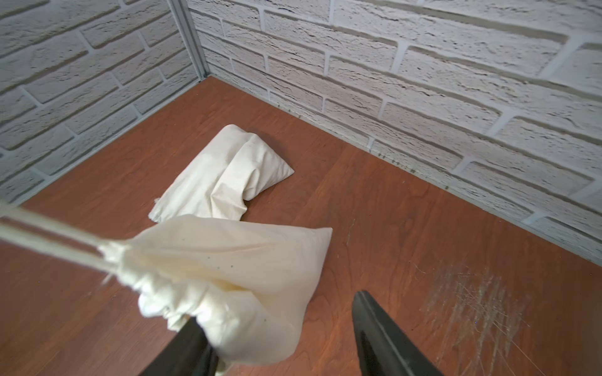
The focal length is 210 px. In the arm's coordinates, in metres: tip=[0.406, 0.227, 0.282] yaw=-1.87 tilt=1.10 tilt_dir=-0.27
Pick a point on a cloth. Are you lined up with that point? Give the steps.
Cloth: at (237, 166)
Going straight down, the gripper lands at: (298, 339)
Error right in the picture ≈ -0.110 m
Error up in the picture ≈ 0.240 m
Picture right, in the arm's axes = (cos(yaw), sin(yaw)) = (cos(-1.87), sin(-1.87)) = (-0.295, -0.956)
Picture up, in the arm's axes = (-sin(yaw), cos(yaw)) = (0.956, -0.295)
Move = error right · picture right + error up · picture up = -0.110 · (-0.295, -0.956) + 0.240 · (0.956, -0.295) = (0.262, 0.034) m
Target = tip + move = (0.406, 0.227) + (0.262, 0.034) = (0.668, 0.261) m
Length of the move = √(0.262² + 0.034²) = 0.264 m
Lined up (within 0.02 m)? 0.264 ≥ 0.02, so no
